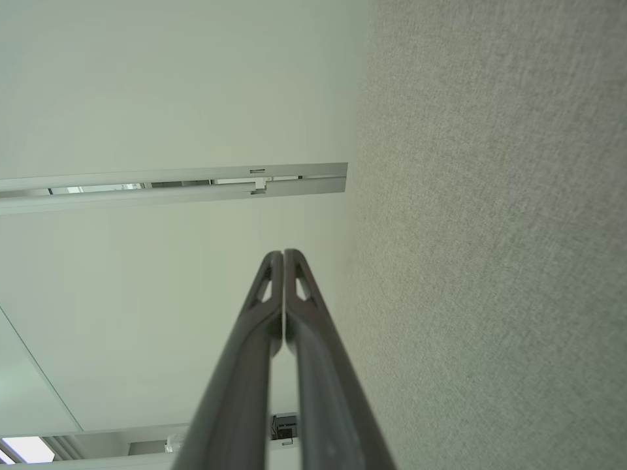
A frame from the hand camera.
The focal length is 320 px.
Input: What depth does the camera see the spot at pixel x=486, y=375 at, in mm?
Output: The camera is 196 mm from the spot at pixel x=486, y=375.
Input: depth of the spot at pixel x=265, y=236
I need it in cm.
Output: Maybe 84.8 cm.
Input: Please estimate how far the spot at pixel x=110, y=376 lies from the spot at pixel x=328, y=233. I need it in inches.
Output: About 35.3 in.
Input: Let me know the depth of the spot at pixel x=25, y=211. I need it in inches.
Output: I'd estimate 26.3 in.
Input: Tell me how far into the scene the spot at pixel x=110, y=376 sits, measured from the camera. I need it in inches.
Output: 40.0 in.
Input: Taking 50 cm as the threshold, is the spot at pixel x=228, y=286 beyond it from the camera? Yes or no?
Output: yes
